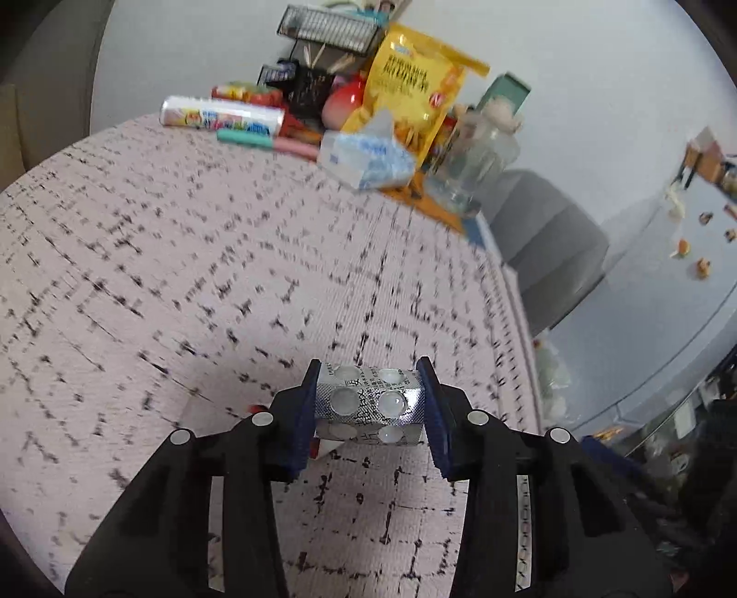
[INFO] camera range to the silver blister pack near (368, 403): 10.5 cm.
[INFO] the table near (184, 257) depth (from camera): 17.6 cm.
[INFO] the point at (505, 139) depth from viewpoint: 38.2 cm.
[INFO] far object the point at (555, 88) vs the point at (427, 330): The point at (555, 88).
[INFO] the table near (184, 257) to the silver blister pack near (368, 403) straight line: 16.8 cm.
[INFO] point-to-point distance the point at (151, 436)–the point at (405, 292): 22.6 cm.
